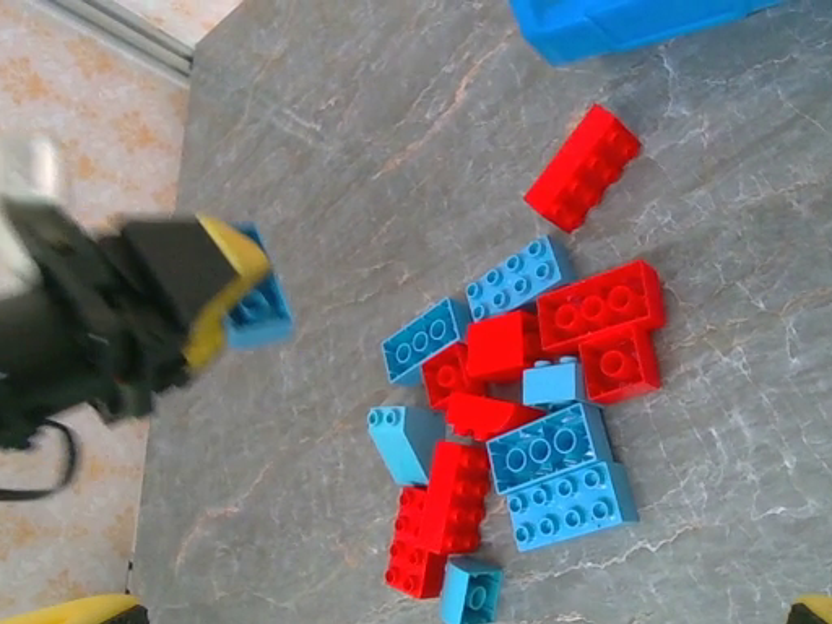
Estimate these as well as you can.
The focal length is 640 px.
In reality, the red lego located at (593, 155) is 3.4 centimetres wide.
The actual length of the red lego located at (593, 155) is close to 6.3 centimetres.
Taking depth into account, the red lego located at (593, 155) and the small blue lego located at (472, 580) are 24.4 centimetres apart.
